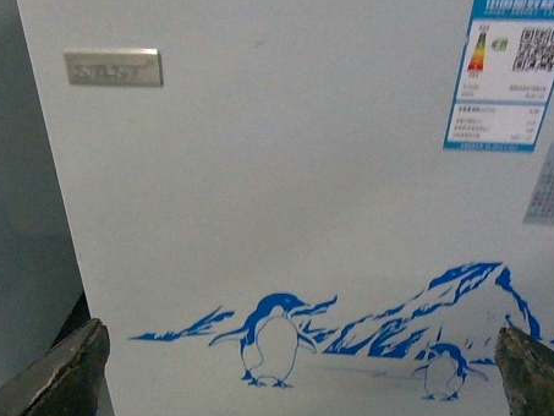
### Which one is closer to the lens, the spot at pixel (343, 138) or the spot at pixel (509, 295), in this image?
The spot at pixel (343, 138).

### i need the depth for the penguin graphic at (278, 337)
45.7 centimeters.

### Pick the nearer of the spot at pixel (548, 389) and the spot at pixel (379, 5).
The spot at pixel (548, 389).

